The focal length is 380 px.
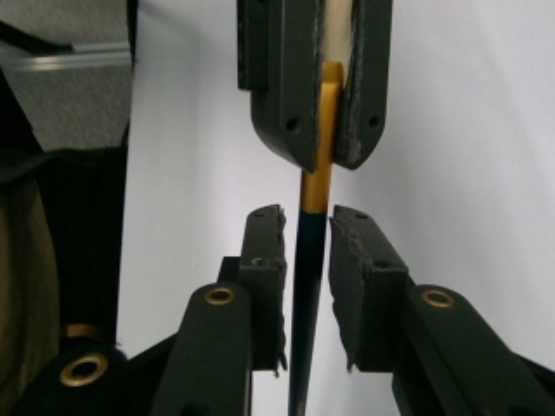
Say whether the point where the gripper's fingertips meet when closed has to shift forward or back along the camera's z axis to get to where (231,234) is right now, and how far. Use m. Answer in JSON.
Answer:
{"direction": "forward", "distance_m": 0.110}

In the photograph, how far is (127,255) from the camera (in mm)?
214

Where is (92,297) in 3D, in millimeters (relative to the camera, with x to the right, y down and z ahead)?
(-155, 75, 312)

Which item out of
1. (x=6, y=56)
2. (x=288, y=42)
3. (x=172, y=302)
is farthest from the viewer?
(x=6, y=56)

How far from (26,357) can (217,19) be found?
29.0cm

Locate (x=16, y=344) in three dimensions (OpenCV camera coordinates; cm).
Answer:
(-18.7, 9.7, 26.3)

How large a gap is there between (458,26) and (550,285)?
20.3 cm

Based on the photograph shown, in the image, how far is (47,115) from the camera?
3.091 feet

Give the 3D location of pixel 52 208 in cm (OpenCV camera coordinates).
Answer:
(-19.6, 0.1, 32.2)

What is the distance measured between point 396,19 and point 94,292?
1.087 ft

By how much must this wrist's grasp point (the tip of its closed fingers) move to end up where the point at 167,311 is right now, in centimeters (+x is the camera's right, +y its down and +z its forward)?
(-6.6, 5.0, 9.2)

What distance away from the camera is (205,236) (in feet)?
0.73

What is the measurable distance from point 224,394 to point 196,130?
0.22m

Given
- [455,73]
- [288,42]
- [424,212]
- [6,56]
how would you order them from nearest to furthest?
[288,42] → [424,212] → [455,73] → [6,56]

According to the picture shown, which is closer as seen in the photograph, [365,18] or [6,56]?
[365,18]

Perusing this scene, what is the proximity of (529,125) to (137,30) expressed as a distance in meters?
0.29

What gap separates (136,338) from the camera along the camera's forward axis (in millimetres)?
198

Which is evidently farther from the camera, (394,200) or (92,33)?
(92,33)

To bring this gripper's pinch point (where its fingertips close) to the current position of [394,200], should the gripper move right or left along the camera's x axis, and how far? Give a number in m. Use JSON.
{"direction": "right", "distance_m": 0.066}

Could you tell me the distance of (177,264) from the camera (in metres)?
0.21

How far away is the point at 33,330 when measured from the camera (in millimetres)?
276

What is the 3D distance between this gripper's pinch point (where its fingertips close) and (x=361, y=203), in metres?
0.13

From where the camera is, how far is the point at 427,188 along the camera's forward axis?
238mm

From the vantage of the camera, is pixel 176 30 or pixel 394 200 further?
pixel 176 30

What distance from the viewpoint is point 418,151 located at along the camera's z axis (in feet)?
0.81

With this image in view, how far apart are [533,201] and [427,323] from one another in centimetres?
22.0

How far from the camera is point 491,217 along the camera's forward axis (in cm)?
23.0
